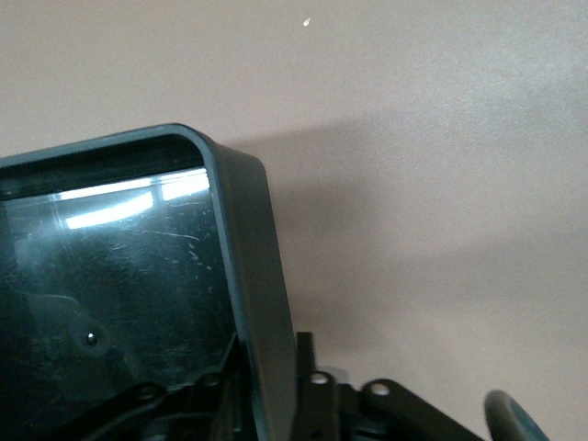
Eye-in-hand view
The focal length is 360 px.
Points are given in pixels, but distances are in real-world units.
[INFO] range point 499,51 to point 419,211: 9 cm
[INFO] estimated depth of the wall at 335,285: 22 cm
[INFO] point 401,118 distance to camera: 20 cm
[INFO] closest between point 89,372 and point 499,51: Point 499,51
